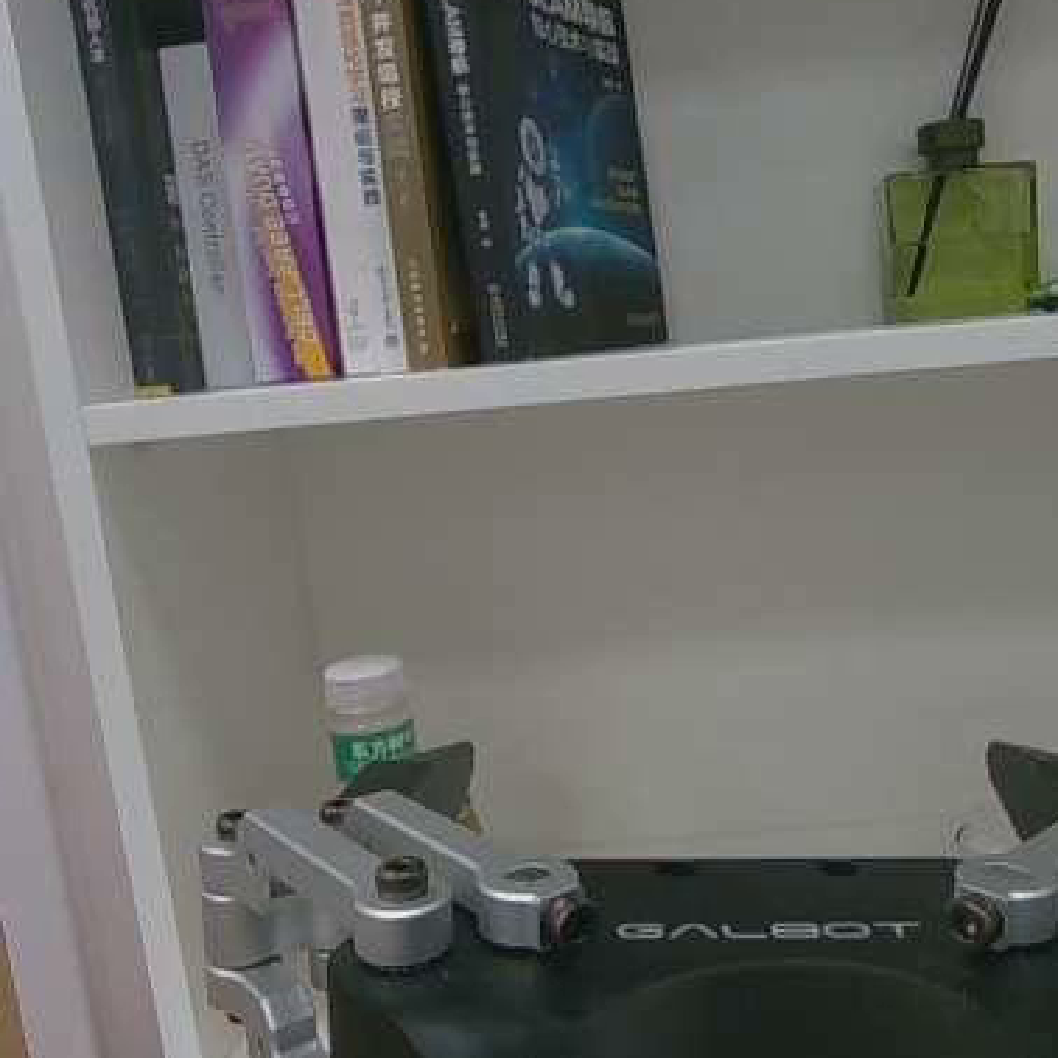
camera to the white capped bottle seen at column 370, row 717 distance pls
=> about 536 millimeters
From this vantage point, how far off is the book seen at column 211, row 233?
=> about 546 millimeters
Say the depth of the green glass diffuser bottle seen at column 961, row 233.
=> about 664 millimeters
